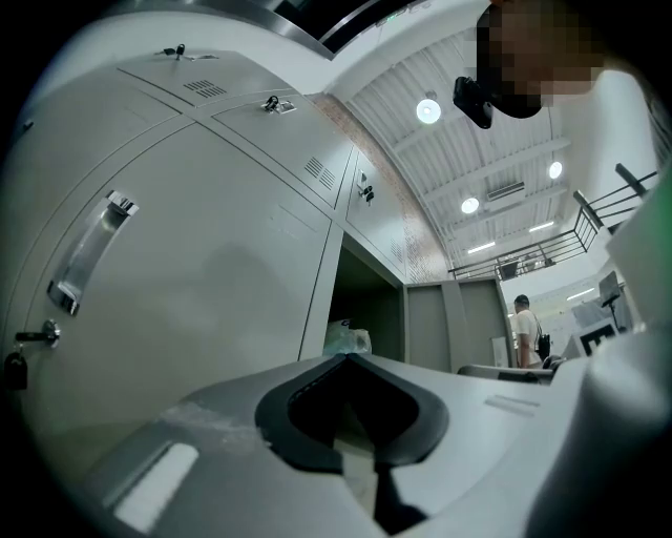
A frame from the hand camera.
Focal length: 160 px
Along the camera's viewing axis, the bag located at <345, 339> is 311 mm out.
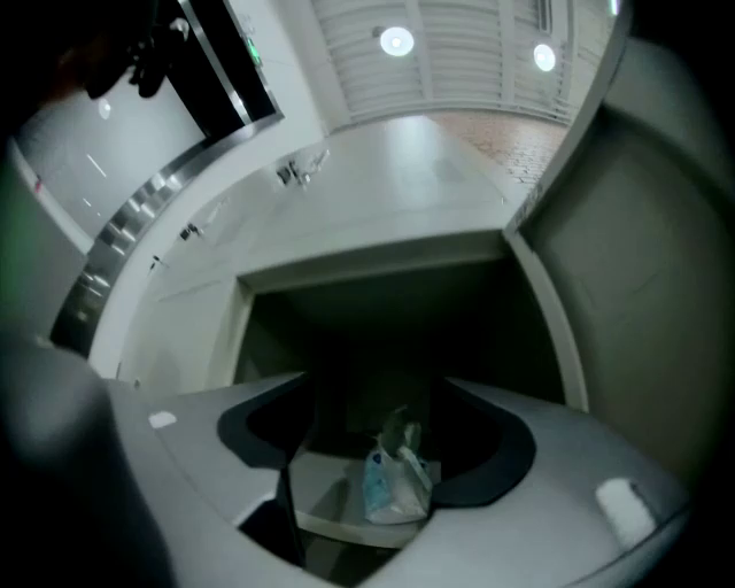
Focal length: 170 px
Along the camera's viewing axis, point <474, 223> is 105 mm out.
